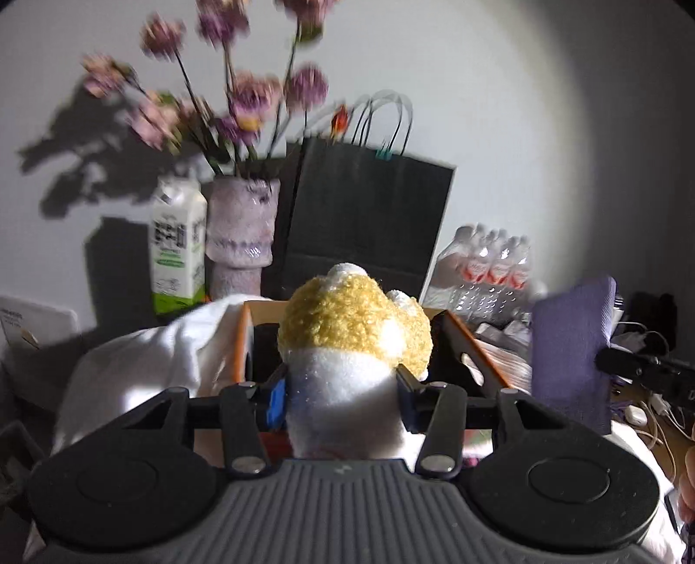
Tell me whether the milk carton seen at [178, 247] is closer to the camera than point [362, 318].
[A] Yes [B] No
[B] No
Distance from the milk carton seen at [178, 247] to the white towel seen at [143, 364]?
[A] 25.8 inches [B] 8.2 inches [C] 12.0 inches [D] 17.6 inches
[B] 8.2 inches
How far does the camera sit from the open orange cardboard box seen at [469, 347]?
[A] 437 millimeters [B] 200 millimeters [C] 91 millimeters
[A] 437 millimeters
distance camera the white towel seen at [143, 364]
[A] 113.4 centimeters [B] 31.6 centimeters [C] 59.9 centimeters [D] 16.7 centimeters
[B] 31.6 centimeters
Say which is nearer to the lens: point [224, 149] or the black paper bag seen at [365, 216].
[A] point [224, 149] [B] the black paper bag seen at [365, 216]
[A] point [224, 149]
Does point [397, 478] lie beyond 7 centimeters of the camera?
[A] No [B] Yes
[A] No
